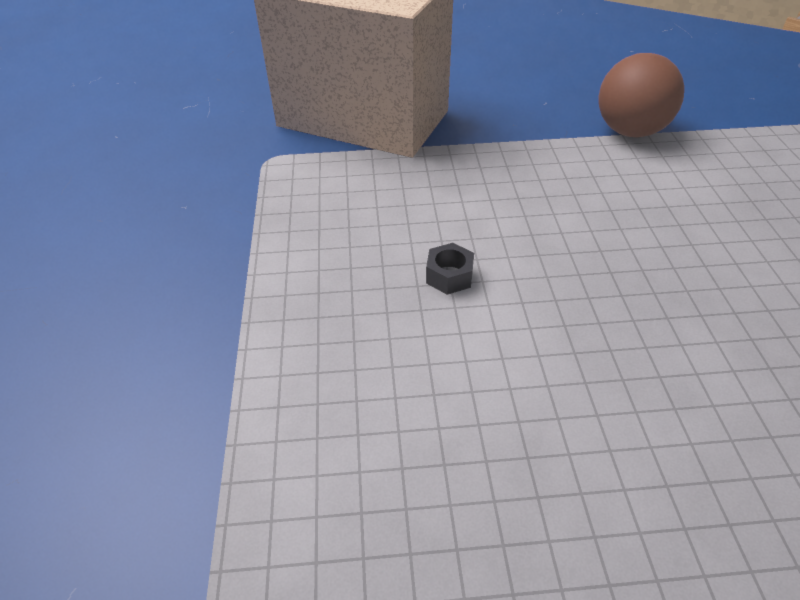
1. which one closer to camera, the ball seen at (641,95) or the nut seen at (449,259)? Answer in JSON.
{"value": "nut"}
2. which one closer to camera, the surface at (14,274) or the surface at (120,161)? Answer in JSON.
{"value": "surface at (14,274)"}
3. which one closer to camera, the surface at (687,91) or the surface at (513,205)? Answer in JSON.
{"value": "surface at (513,205)"}
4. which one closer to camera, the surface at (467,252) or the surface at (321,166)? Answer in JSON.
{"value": "surface at (467,252)"}
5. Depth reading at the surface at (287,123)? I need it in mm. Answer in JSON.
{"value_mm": 345}
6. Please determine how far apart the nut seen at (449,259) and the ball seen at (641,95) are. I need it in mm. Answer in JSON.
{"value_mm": 139}
